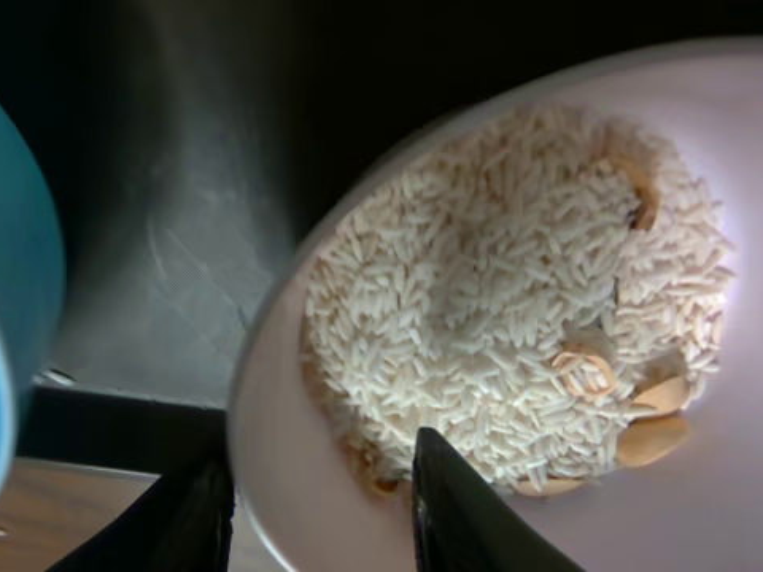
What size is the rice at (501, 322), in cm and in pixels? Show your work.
Physical size ≈ 9.2 cm
Edge pixels: (332, 423), (711, 198)
Size in the image = √((711 - 332)² + (423 - 198)²) = 441 px
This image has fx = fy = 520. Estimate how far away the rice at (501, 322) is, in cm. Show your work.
Depth = focal length × physical size / size in the image = 520 × 9.2 / 441 = 10.8 cm
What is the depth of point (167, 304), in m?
0.124
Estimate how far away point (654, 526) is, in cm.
11.8
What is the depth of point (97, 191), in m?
0.111
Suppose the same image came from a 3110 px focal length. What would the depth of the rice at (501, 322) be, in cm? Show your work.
Depth = focal length × physical size / size in the image = 3110 × 9.2 / 441 = 64.9 cm
